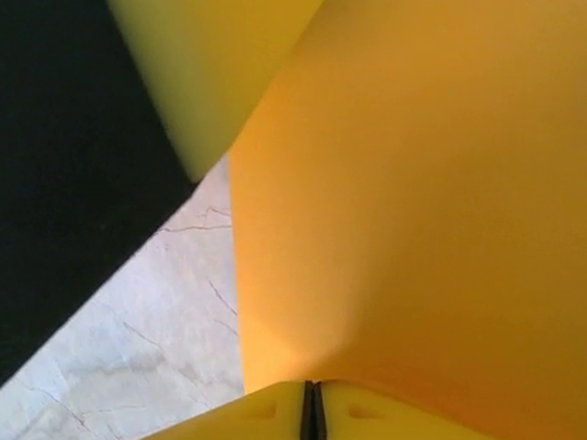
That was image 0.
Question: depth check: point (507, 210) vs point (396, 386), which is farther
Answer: Point (396, 386) is further away.

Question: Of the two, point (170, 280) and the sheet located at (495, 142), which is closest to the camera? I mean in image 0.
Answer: The closer one is the sheet located at (495, 142).

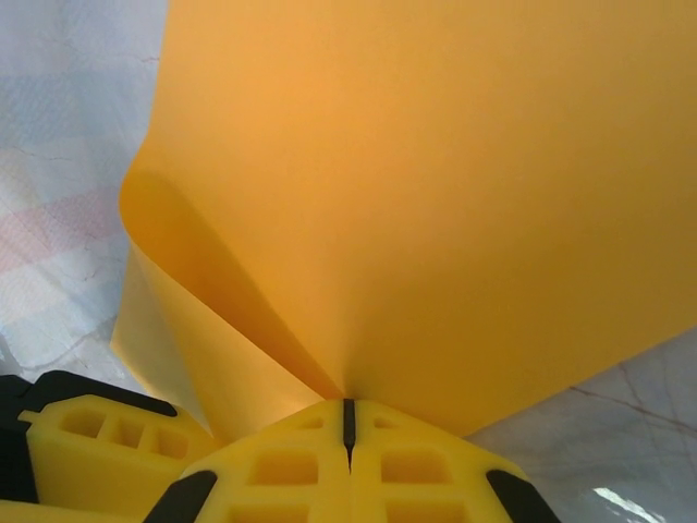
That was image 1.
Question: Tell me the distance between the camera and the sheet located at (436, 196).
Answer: Looks like 6.4 cm.

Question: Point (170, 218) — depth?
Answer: Maybe 10.7 cm.

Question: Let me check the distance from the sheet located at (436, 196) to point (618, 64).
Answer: Around 2.7 cm.

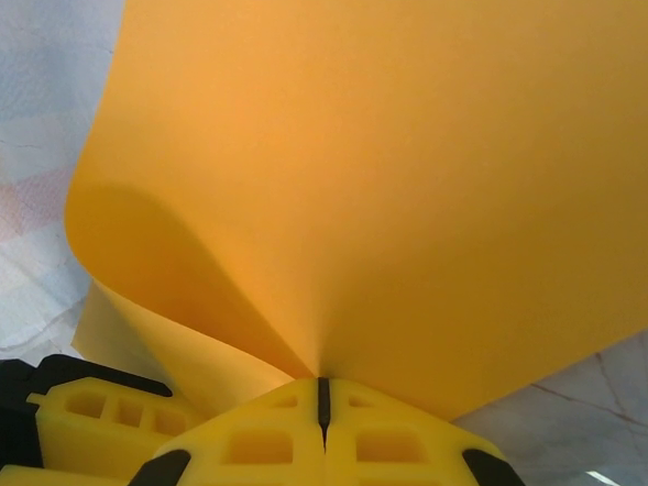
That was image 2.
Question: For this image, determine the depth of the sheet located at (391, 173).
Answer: Approximately 6.3 cm.

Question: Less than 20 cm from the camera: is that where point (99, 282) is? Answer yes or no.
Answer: Yes.

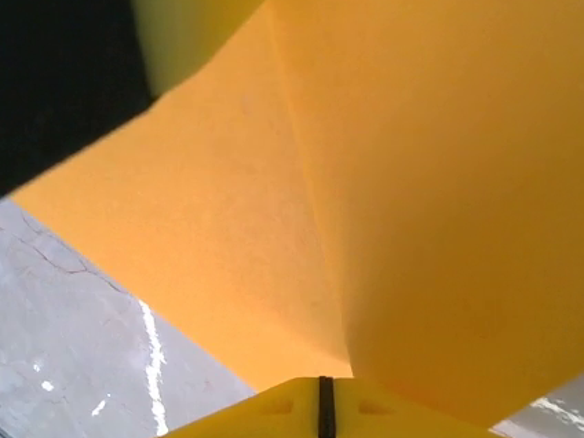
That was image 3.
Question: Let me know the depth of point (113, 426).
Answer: Its depth is about 19.2 cm.

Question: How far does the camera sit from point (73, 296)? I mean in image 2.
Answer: Depth: 16.6 cm.

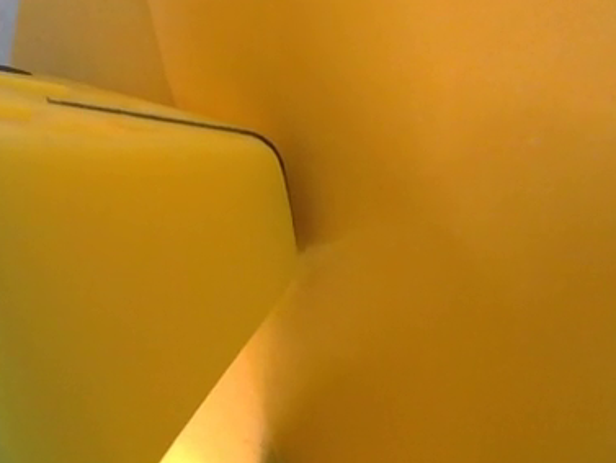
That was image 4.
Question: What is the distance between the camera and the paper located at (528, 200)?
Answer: 6.1 cm.

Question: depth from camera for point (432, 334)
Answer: Estimated at 7.1 cm.

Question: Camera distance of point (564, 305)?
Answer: It's about 6.2 cm away.

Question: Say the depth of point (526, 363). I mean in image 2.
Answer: Looks like 6.4 cm.

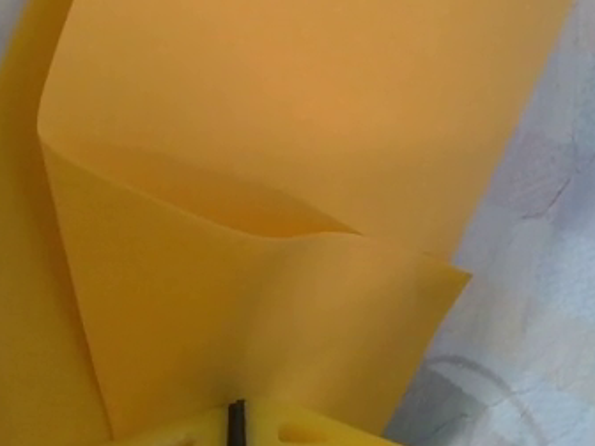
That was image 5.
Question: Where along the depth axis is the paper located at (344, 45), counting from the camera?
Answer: 8.3 cm.

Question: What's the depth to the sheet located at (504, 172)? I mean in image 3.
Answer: Close to 7.2 cm.

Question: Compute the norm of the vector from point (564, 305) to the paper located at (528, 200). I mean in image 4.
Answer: Roughly 1.1 cm.

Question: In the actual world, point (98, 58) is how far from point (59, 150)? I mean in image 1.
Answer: It's about 4.7 cm.

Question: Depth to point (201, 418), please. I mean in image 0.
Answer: Roughly 7.7 cm from the viewpoint.

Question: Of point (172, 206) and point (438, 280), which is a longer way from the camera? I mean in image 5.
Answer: Point (438, 280) is the more distant one.

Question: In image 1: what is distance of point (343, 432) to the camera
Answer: Its depth is about 7.5 cm.

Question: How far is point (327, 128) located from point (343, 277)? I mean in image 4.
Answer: Around 1.7 cm, point to point.

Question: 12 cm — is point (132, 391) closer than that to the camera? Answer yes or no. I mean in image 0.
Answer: No.

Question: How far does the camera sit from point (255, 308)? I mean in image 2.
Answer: Roughly 9.5 cm.

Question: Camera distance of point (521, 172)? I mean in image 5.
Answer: Its depth is about 14.5 cm.

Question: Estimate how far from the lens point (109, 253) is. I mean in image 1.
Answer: Somewhere near 14.1 cm.

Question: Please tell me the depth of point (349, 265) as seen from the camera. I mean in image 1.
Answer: Maybe 7.9 cm.

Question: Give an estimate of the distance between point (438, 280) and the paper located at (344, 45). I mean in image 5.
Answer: About 5.6 cm.

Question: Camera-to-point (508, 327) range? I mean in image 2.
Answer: It's 6.2 cm away.

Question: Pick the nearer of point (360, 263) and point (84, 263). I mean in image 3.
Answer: Point (360, 263) is in front.

